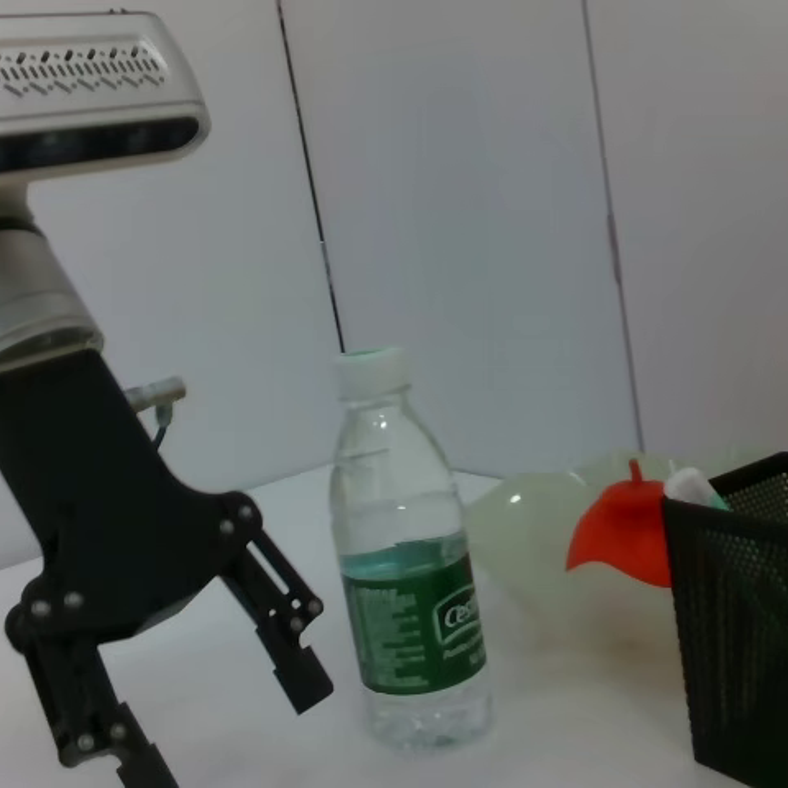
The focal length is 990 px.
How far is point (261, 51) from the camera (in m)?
0.97
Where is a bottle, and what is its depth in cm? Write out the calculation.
Pixel: (401, 540)
Endpoints: (370, 351), (434, 746)
Apparent span = sqrt((434 - 370)**2 + (746 - 351)**2) = 400 px
Real span ~ 17.7 cm
Depth = focal length * real span / apparent span = 990 * 17.7 / 400 = 43.8 cm
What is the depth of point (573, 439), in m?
0.78
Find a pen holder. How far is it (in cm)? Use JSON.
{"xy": [780, 575], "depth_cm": 33.9}
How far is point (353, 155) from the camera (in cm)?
93.3
